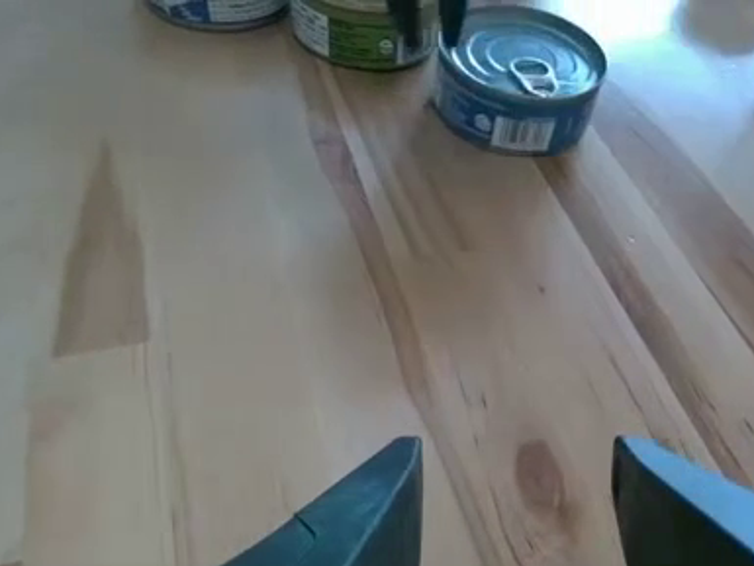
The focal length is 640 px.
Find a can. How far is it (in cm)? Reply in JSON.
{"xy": [521, 71], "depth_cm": 30.5}
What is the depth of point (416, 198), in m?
0.29
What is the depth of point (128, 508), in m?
0.19
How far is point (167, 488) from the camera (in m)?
0.19
